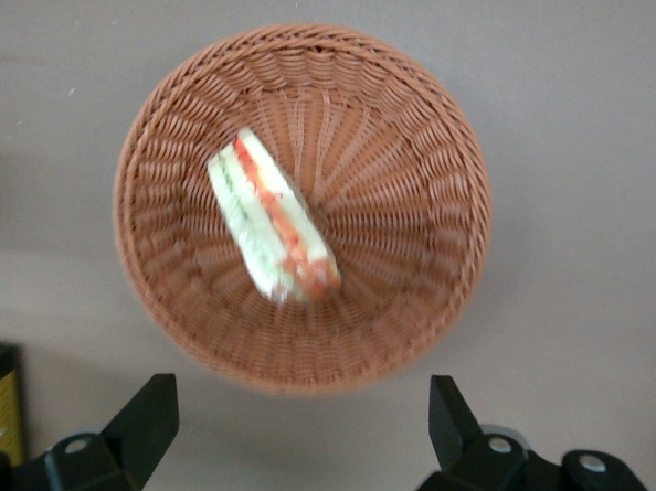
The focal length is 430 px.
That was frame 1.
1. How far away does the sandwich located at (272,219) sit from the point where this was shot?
The camera is 28.7 cm from the sandwich located at (272,219).
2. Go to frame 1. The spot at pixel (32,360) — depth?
43.9 cm or so.
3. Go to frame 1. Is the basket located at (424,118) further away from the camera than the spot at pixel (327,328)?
nope
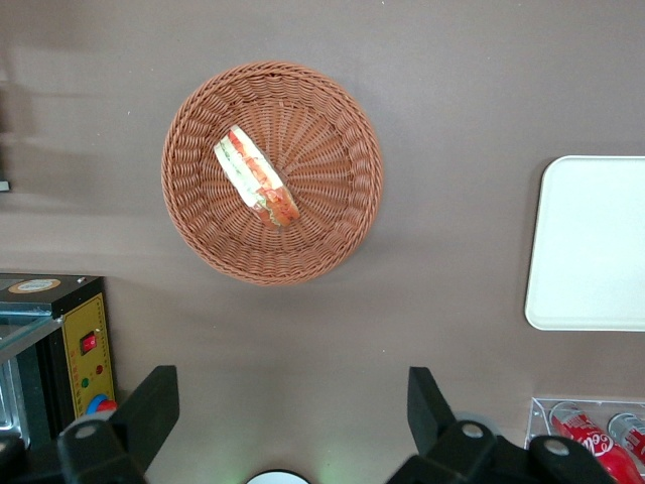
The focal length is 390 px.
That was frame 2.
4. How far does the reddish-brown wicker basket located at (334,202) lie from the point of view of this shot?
It's roughly 56.9 cm from the lens.
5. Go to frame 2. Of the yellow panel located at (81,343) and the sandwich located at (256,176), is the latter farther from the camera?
nope
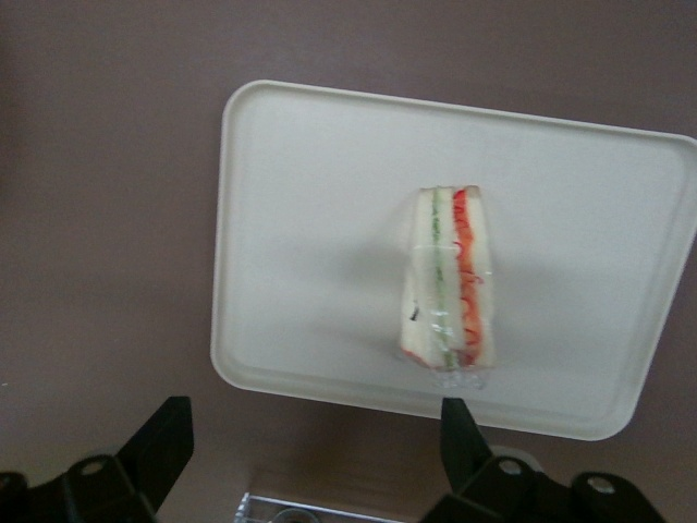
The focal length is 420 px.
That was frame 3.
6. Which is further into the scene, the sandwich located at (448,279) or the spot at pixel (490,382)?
Farther: the spot at pixel (490,382)
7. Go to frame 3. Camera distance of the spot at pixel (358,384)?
38.9 cm or so.
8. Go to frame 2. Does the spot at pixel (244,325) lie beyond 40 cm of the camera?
yep
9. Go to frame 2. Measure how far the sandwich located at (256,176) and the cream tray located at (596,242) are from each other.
50.5 cm
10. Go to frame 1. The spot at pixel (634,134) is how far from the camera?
The spot at pixel (634,134) sits about 35.4 cm away.
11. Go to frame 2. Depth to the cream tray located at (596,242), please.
Maybe 57.9 cm.
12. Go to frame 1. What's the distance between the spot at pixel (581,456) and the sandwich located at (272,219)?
My estimate is 22.3 cm.
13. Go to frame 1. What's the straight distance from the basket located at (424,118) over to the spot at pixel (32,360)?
I get 44.4 cm.
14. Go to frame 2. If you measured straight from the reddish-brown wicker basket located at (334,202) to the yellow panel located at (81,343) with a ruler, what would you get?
Just about 41.8 cm.
